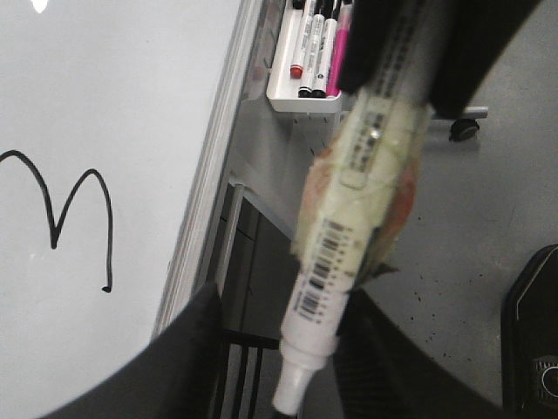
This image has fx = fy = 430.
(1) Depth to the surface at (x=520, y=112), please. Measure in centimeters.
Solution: ~111.7 centimeters
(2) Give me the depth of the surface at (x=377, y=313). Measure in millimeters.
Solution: ~97 millimeters
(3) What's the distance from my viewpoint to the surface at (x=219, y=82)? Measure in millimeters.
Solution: ~320 millimeters
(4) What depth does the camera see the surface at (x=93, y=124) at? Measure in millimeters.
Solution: ~259 millimeters
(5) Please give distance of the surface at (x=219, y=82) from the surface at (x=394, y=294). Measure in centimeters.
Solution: ~84.8 centimeters
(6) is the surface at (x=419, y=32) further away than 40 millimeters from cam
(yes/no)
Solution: Yes
